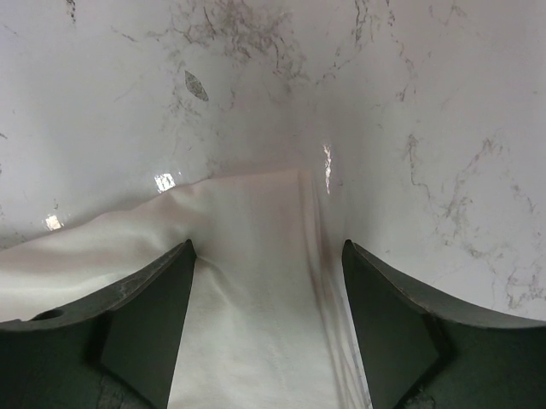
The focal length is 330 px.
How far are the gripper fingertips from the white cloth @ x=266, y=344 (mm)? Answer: roughly 53 mm
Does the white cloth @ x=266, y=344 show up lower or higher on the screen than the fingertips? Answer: lower
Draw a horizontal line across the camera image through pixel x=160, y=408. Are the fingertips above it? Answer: yes
